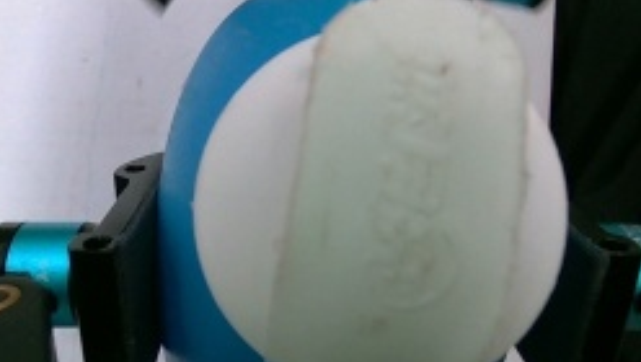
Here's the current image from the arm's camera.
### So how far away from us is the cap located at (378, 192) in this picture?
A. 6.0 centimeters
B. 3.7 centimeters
A. 6.0 centimeters

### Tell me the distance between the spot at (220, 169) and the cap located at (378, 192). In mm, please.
20 millimeters.

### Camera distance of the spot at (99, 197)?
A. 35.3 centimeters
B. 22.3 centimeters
A. 35.3 centimeters

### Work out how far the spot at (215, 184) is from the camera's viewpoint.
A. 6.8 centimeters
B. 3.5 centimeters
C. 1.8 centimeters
A. 6.8 centimeters

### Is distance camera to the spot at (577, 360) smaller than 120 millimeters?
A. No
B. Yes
B. Yes

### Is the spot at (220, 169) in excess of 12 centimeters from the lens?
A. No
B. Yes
A. No

